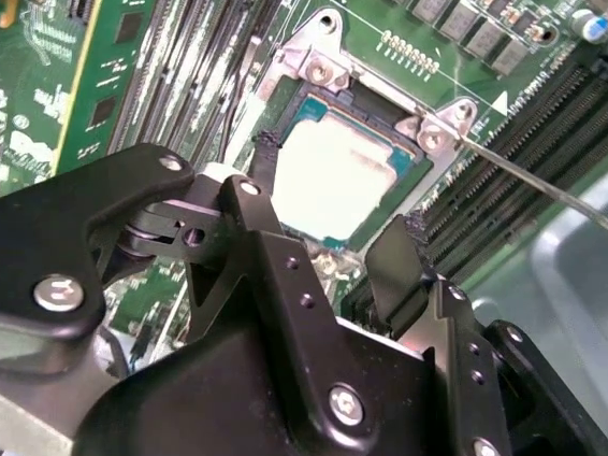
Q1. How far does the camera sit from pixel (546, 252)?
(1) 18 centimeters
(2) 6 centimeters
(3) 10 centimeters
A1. 1

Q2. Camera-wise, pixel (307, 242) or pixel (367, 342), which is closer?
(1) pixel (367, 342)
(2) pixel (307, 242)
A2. 1

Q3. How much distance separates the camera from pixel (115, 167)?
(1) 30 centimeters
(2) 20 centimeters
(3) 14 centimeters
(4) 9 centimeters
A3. 4

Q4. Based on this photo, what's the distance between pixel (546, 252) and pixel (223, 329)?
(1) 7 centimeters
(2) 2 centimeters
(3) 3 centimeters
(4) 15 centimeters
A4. 4

